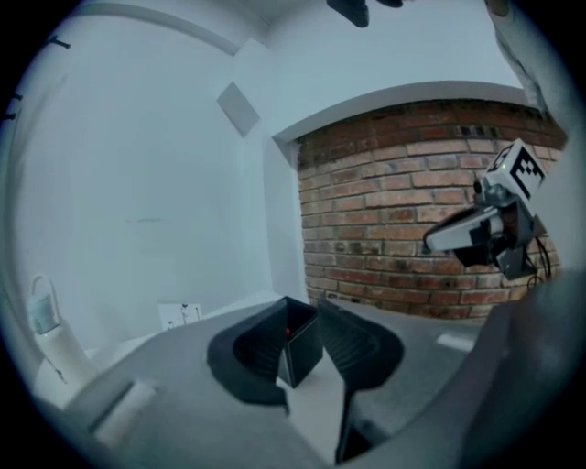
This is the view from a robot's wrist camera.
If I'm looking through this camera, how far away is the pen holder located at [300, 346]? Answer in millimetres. 160 mm.
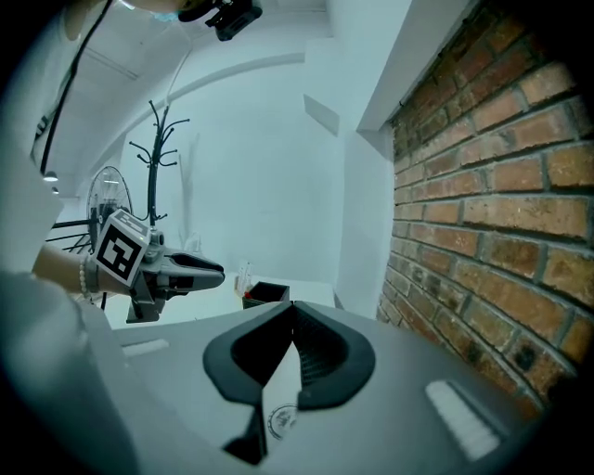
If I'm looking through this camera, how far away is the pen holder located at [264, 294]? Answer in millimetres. 342 mm.
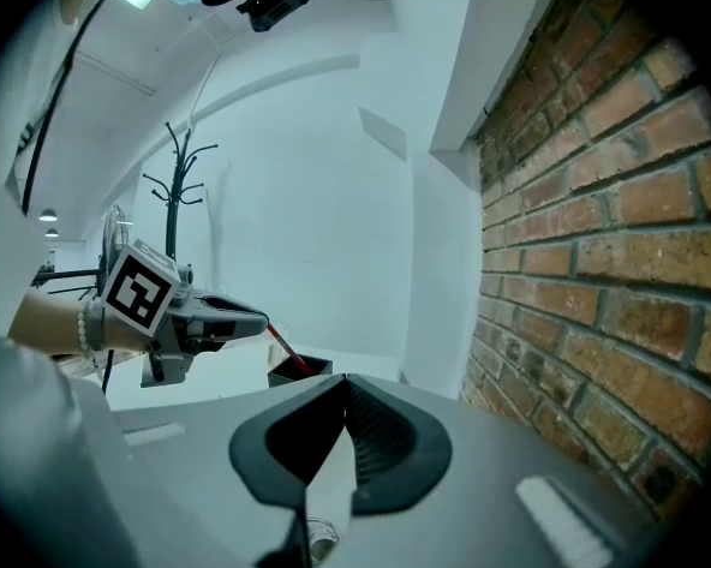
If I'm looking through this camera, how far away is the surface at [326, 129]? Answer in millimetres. 623 mm.
